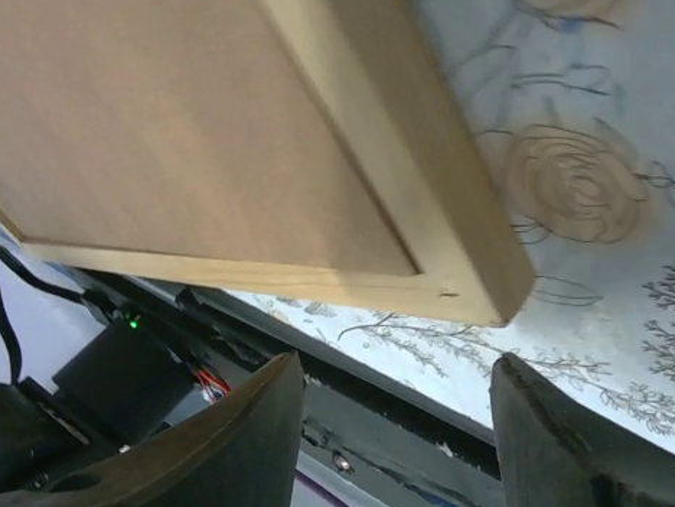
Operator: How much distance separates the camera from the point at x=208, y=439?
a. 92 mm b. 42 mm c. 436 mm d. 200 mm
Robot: a
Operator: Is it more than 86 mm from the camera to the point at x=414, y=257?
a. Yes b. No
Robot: a
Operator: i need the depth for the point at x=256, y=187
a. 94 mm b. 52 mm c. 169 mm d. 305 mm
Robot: c
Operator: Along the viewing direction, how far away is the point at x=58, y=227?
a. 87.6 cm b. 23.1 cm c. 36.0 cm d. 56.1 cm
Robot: c
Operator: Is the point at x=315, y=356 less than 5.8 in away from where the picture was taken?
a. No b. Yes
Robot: a
